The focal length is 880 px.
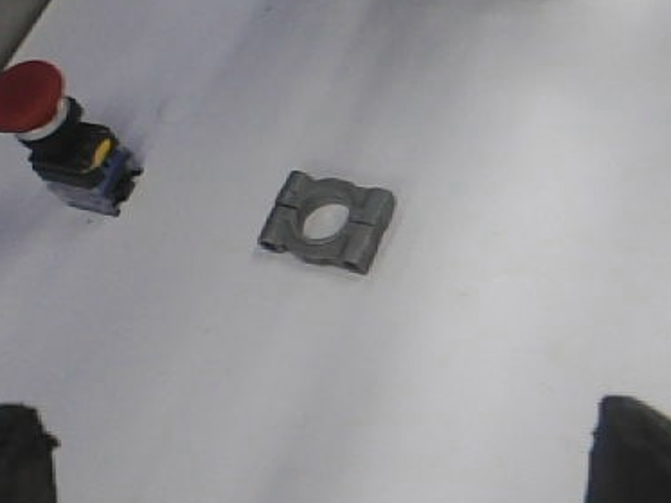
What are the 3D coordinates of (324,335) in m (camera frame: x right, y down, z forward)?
(-0.005, 0.035, 0.366)

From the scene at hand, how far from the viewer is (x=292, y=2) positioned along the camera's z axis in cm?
47.5

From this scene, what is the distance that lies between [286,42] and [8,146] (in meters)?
0.164

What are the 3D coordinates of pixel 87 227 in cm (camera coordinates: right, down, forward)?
(-12.3, -1.2, 43.4)

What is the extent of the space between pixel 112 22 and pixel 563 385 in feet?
1.097

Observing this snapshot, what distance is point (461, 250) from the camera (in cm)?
36.7

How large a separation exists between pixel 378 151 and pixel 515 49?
0.263ft

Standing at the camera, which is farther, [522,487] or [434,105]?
[434,105]

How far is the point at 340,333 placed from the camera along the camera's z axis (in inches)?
14.33

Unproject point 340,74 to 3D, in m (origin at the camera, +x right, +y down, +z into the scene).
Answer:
(0.003, -0.088, 0.438)

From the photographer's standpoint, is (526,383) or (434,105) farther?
(434,105)

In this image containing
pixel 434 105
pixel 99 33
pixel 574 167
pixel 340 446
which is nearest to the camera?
pixel 340 446

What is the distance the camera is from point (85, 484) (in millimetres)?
363

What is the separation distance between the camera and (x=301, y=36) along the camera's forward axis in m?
0.459

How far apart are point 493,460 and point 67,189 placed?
0.776ft

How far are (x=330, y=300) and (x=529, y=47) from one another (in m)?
0.153

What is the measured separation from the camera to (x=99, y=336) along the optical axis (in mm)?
398

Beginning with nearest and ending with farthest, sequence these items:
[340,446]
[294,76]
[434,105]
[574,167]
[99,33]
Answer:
1. [340,446]
2. [574,167]
3. [434,105]
4. [294,76]
5. [99,33]

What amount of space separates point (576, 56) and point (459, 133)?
0.206ft

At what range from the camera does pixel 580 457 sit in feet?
1.023

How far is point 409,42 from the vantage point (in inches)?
17.19

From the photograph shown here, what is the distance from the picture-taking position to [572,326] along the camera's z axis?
0.337 meters

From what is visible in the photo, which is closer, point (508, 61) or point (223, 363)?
point (223, 363)
